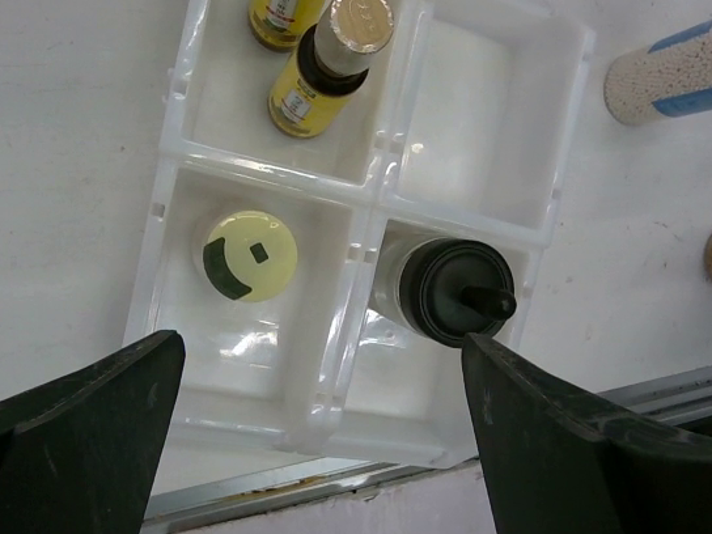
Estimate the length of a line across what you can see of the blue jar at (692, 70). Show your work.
Physical span ~ 5.8 cm
Opposite edges: (679, 33), (707, 111)
Apparent span = sqrt((707 - 679)**2 + (111 - 33)**2) = 83 px
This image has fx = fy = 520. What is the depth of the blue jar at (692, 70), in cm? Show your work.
Distance from the camera = focal length * physical span / apparent span = 520 * 5.8 / 83 = 36.3 cm
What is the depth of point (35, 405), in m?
0.089
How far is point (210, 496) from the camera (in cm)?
38.3
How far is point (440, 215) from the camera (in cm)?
30.6
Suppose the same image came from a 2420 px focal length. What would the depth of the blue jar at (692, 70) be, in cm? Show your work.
Distance from the camera = focal length * physical span / apparent span = 2420 * 5.8 / 83 = 169.1 cm
